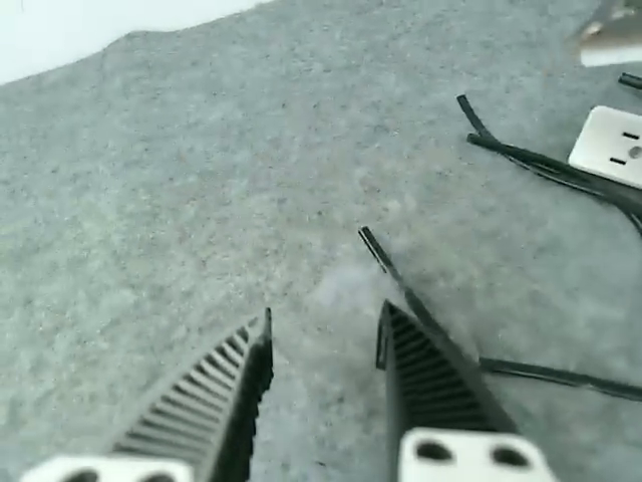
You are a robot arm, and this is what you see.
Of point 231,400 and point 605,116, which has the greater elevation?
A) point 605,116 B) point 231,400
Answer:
B
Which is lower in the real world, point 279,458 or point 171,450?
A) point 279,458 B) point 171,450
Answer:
A
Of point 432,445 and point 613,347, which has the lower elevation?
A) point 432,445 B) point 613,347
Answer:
B
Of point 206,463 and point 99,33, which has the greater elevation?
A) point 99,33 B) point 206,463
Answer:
B
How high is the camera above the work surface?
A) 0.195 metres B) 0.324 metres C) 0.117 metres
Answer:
A
